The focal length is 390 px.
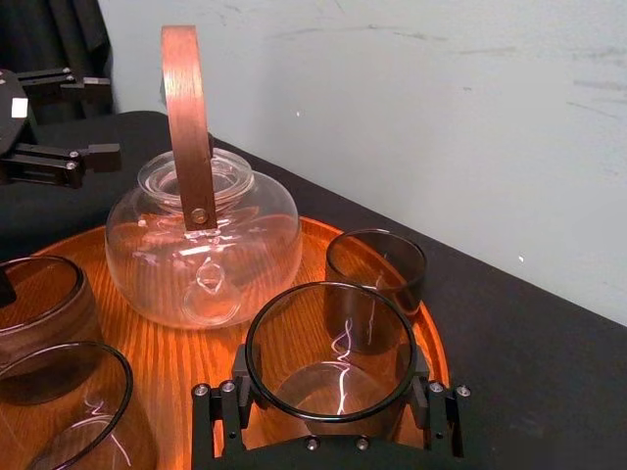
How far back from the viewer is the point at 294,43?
438 millimetres

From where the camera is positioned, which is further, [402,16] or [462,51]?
[402,16]

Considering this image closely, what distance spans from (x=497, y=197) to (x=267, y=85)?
32.0 centimetres

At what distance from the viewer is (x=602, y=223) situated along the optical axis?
0.930 feet

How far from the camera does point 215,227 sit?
0.741ft

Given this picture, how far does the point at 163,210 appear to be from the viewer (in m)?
0.245

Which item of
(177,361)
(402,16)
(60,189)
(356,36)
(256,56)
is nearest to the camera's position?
(177,361)

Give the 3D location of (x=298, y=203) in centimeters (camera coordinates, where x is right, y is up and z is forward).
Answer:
(-2.0, 4.3, 44.3)

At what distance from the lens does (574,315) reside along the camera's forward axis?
294 mm

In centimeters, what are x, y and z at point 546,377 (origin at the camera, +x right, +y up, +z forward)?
(14.9, -8.8, 24.7)

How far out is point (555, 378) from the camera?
24.7cm

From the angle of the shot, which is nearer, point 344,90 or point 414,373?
point 414,373

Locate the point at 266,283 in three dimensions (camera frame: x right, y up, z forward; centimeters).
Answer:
(-3.3, -2.9, 26.2)

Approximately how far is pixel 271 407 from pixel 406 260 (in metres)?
0.151

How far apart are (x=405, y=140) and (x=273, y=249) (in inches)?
7.72

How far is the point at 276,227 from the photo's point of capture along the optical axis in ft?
0.877

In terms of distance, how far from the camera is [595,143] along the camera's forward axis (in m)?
0.269

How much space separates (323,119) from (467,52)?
18.1cm

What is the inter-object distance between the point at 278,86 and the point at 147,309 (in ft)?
1.113

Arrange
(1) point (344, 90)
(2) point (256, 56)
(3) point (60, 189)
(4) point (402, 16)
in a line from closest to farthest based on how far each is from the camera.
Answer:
(4) point (402, 16)
(1) point (344, 90)
(3) point (60, 189)
(2) point (256, 56)

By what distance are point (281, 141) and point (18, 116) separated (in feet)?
1.027

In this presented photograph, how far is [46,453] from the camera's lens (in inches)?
7.73

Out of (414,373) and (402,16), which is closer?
(414,373)
